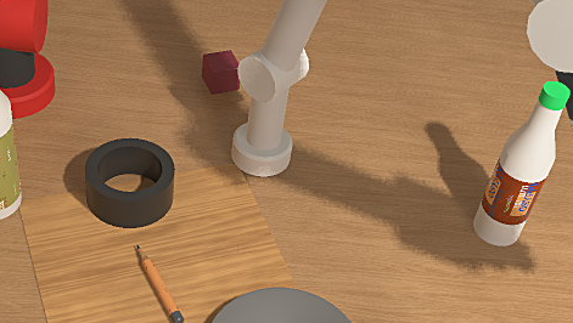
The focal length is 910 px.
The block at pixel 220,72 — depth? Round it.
It's roughly 49 in from the lens.
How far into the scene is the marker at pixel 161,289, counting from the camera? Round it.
It's 40 in away.
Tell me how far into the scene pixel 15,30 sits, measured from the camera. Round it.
Its depth is about 44 in.
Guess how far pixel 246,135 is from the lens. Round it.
Roughly 46 in.
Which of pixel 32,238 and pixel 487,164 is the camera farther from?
It's pixel 487,164.
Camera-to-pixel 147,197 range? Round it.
42 in.
